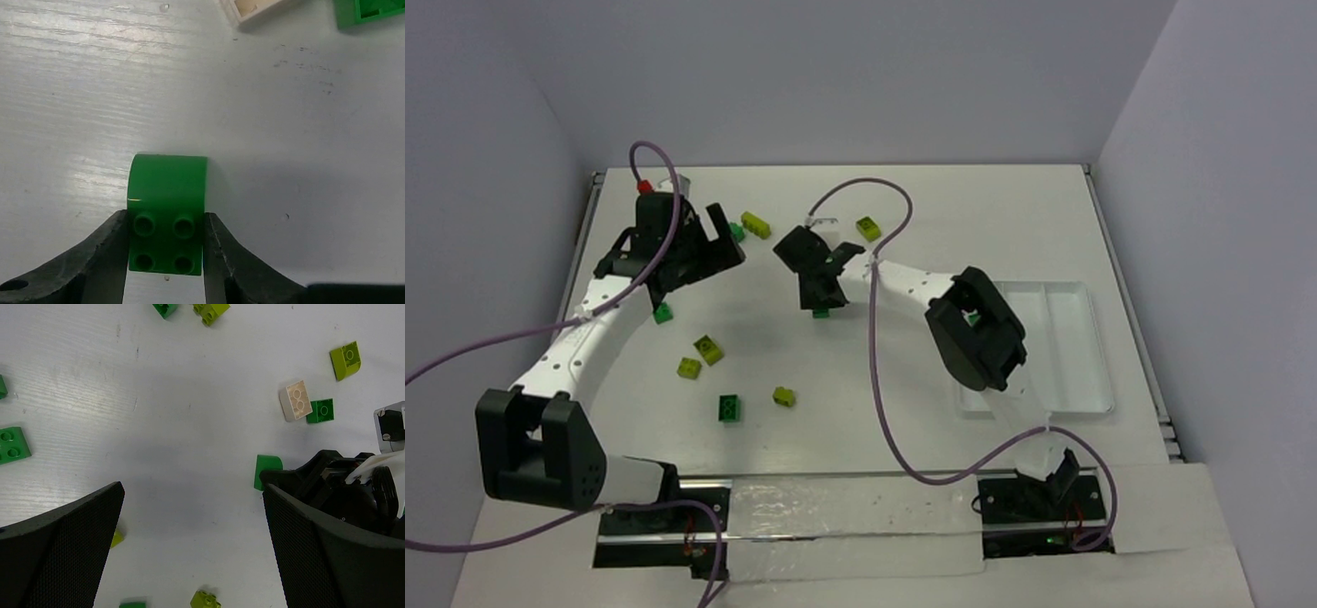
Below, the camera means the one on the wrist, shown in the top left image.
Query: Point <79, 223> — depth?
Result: 0.162 metres
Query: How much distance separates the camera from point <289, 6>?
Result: 0.141 metres
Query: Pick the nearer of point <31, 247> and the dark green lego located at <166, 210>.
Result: the dark green lego located at <166, 210>
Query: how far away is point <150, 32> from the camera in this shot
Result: 0.143 metres
